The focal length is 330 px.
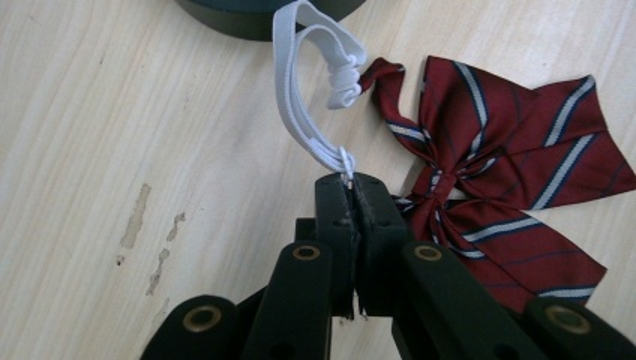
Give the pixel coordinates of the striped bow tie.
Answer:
(509, 180)

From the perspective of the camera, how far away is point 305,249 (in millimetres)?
75

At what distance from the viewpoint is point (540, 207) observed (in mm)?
165

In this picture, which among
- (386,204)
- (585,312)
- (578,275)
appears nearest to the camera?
(585,312)

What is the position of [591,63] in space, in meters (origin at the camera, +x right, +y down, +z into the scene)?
(0.142, -0.060, 0.168)

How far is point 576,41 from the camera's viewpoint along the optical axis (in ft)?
0.552

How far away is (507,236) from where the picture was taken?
16.4 centimetres

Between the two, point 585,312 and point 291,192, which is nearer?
point 585,312

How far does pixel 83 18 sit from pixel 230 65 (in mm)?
96

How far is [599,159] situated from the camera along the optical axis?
16.0 centimetres

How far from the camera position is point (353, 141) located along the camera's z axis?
0.580 feet

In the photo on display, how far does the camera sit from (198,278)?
0.183 metres

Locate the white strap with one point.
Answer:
(303, 113)

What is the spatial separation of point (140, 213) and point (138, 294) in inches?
1.84

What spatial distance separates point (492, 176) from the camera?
0.162m

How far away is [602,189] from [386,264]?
0.149m

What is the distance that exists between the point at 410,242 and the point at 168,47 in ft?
0.587

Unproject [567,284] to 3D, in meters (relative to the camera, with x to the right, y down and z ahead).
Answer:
(0.126, 0.052, 0.163)
